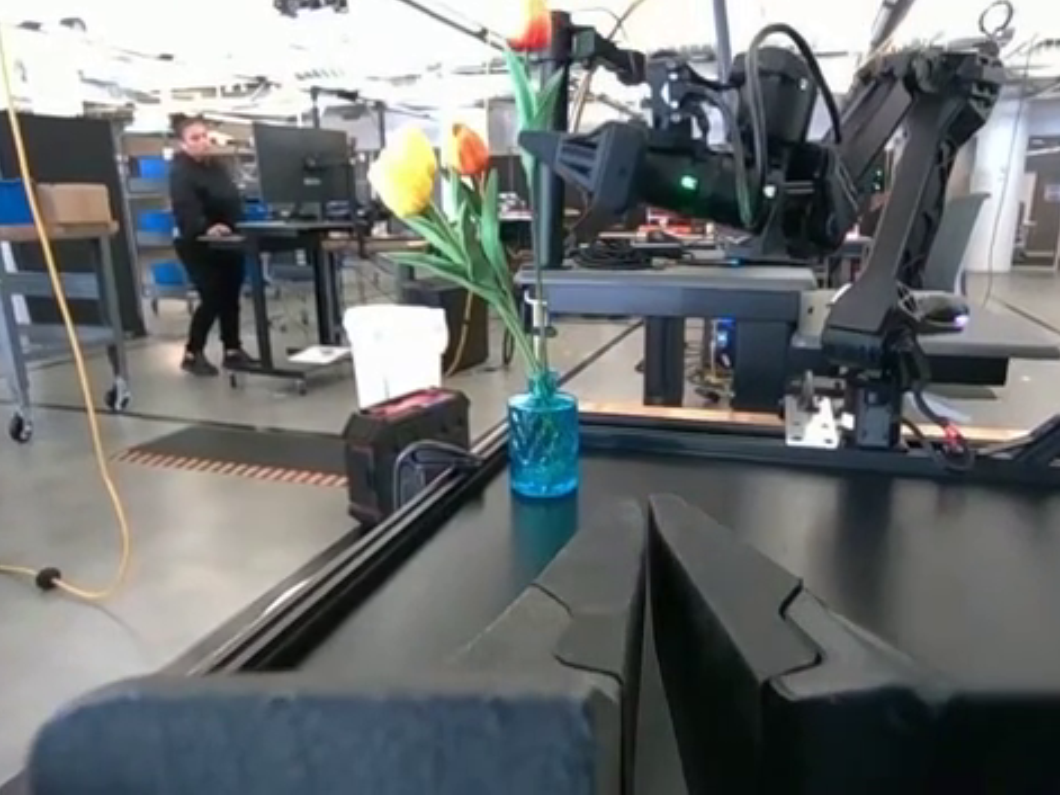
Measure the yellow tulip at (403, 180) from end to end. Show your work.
Physical size ≈ 5.4 cm
Edge pixels: (385, 206), (429, 144)
Size in the image = √((429 − 385)² + (206 − 144)²) = 76 px
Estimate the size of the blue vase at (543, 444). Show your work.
Physical size ≈ 10.7 cm
Edge pixels: (543, 374), (543, 496)
Size in the image = 496 − 374 = 122 px
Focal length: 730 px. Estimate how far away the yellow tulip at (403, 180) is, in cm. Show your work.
Depth = focal length × physical size ÷ size in the image = 730 × 5.4 ÷ 76 = 51.9 cm
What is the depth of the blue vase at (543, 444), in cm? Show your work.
Depth = focal length × physical size ÷ size in the image = 730 × 10.7 ÷ 122 = 64.0 cm
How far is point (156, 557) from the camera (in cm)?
230.5
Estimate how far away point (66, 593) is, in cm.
207.9
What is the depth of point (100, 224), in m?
3.582
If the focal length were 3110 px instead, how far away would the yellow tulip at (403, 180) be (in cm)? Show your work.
Depth = focal length × physical size ÷ size in the image = 3110 × 5.4 ÷ 76 = 221.0 cm
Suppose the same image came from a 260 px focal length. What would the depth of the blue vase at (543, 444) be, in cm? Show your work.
Depth = focal length × physical size ÷ size in the image = 260 × 10.7 ÷ 122 = 22.8 cm
